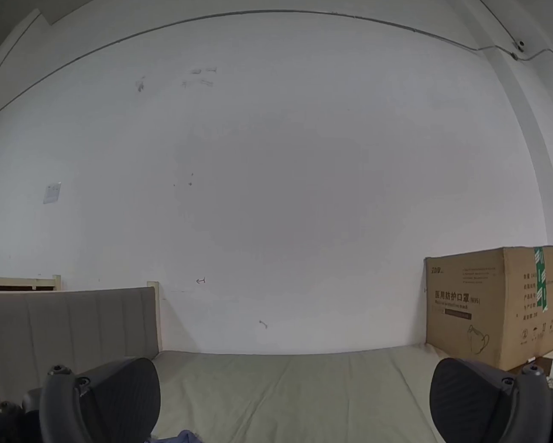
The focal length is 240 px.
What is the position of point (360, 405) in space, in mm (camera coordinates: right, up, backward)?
(249, -551, -558)

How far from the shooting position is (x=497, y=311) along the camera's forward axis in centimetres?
60.9

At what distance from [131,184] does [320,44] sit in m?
1.710

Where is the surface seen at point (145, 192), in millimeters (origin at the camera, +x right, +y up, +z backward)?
(-802, 193, -1365)

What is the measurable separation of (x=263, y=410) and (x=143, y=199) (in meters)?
1.299

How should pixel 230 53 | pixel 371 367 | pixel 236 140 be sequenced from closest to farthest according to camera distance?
pixel 371 367 < pixel 236 140 < pixel 230 53

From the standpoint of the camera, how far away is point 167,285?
4.045 feet

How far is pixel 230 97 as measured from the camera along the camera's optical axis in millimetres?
1487

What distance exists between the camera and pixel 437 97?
143.7 centimetres

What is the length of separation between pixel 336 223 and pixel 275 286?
1.521ft

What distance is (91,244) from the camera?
131.5 centimetres

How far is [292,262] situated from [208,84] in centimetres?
135.2

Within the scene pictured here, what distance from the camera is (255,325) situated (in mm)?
1169

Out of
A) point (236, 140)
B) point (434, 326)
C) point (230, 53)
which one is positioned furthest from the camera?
point (230, 53)

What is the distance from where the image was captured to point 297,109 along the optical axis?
1.438 meters

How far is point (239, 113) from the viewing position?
57.07 inches

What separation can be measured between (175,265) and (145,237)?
0.262 meters

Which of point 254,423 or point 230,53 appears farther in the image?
point 230,53

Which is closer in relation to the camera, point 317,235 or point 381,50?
point 317,235

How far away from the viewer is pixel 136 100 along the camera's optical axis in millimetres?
1548

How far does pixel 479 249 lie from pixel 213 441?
1698 millimetres

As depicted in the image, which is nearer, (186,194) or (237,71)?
(186,194)

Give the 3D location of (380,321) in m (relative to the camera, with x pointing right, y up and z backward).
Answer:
(0.555, -0.528, -1.144)
